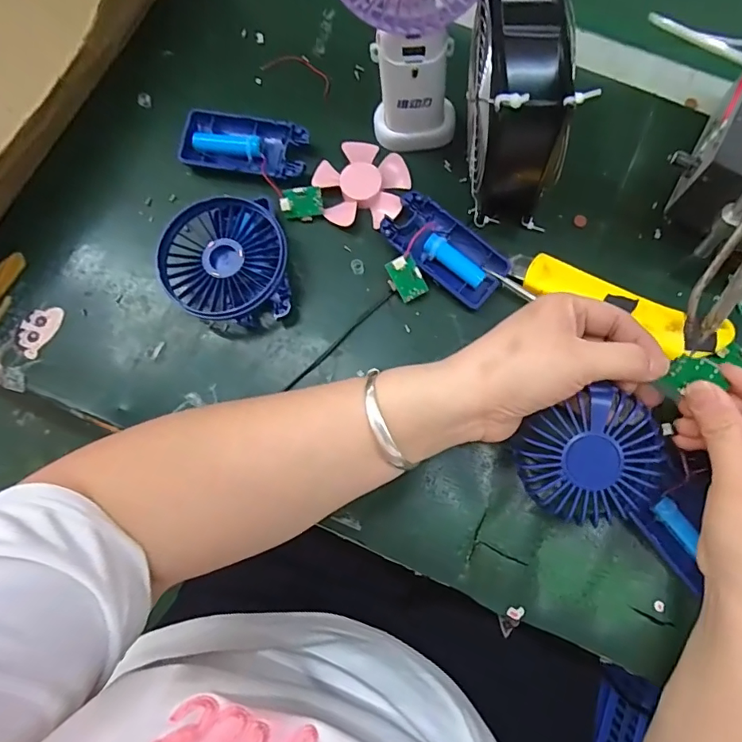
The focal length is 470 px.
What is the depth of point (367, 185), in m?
0.356
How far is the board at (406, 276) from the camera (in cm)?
33.9
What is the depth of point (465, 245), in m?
0.334
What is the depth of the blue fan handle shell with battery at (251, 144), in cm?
36.6
